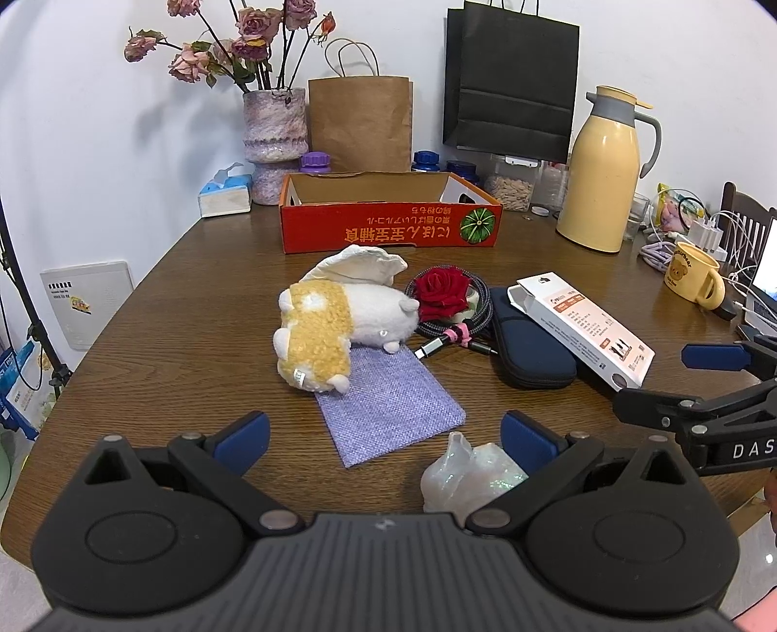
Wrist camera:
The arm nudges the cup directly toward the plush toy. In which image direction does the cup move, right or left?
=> Left.
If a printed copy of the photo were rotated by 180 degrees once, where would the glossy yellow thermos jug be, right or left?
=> Left.
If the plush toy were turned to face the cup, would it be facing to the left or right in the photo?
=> Right.
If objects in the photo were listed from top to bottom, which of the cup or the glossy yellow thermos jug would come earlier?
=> The glossy yellow thermos jug.
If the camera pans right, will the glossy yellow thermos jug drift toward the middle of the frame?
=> Yes.
